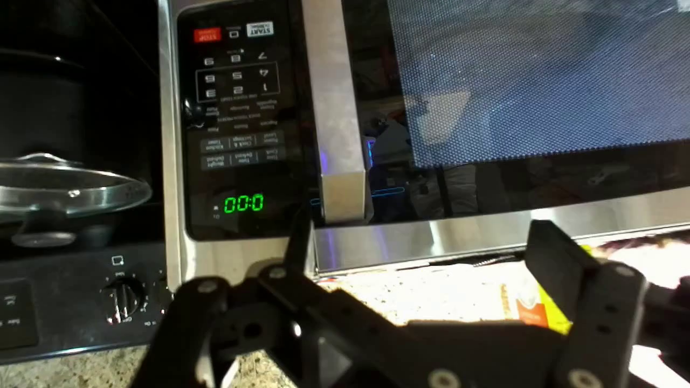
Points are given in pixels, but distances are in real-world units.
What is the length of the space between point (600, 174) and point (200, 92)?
28.8 cm

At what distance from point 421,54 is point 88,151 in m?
0.325

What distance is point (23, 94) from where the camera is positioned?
1.205 ft

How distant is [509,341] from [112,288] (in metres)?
0.584

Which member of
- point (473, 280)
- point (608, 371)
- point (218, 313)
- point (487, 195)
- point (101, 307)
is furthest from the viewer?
point (473, 280)

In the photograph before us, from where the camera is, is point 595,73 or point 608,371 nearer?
point 608,371

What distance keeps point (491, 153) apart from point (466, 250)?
73 mm

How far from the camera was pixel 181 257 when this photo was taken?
0.868 feet

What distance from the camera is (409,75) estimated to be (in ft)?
0.933

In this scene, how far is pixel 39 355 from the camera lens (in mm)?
550

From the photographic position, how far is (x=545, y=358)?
0.279ft

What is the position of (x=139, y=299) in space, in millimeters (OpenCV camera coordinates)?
(-293, 147, 558)

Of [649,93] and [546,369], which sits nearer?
[546,369]

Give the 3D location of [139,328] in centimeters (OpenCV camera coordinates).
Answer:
(-29.4, 18.9, 56.1)

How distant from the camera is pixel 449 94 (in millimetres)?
283

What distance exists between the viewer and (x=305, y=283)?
0.362 feet

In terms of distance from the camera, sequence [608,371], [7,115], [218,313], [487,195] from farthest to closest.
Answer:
[7,115] → [487,195] → [218,313] → [608,371]

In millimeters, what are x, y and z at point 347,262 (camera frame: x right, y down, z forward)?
(0, 41, 240)

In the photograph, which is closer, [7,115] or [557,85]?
[557,85]

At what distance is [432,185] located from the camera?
0.864ft

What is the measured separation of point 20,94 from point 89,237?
25.7 centimetres

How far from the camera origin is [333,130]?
226 millimetres

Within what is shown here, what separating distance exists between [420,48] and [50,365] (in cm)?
73.3
